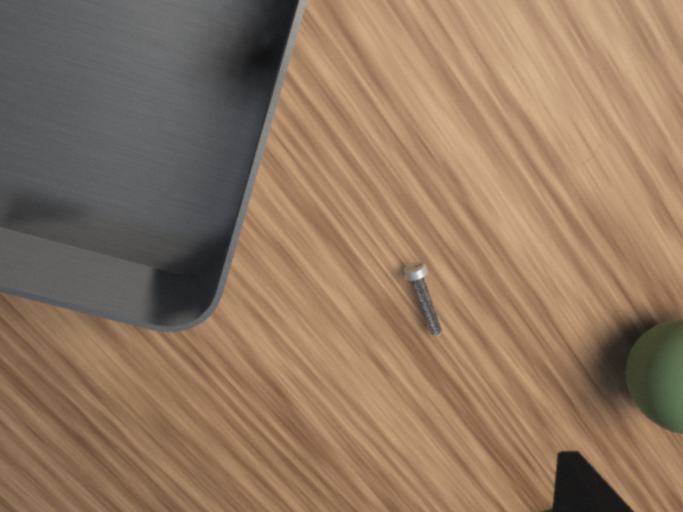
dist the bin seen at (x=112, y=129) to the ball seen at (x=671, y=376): 28.2 cm
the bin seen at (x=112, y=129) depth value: 32.4 cm
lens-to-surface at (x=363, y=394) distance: 38.3 cm
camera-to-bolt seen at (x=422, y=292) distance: 35.6 cm
